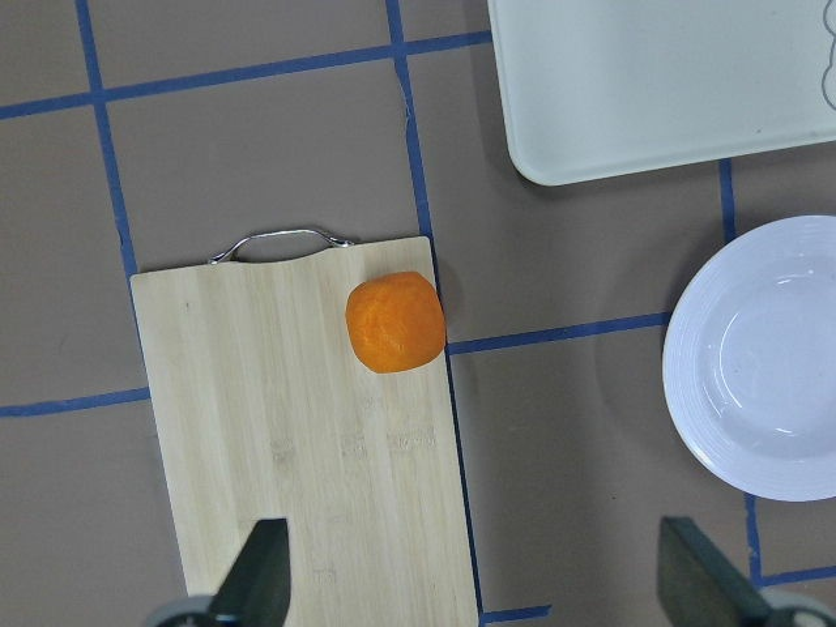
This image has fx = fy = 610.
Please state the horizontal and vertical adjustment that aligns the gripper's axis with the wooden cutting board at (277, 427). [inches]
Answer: 5.2 in left and 2.8 in down
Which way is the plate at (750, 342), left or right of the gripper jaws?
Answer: right
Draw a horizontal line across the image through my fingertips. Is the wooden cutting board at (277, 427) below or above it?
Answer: above
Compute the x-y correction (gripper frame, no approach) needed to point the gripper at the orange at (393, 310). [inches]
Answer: 1.3 in left and 1.3 in up
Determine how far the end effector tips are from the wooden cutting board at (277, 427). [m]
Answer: 0.358 m
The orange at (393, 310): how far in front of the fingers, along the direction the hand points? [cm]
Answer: 25.6 cm
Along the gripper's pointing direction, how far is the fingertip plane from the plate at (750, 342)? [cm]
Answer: 32.9 cm
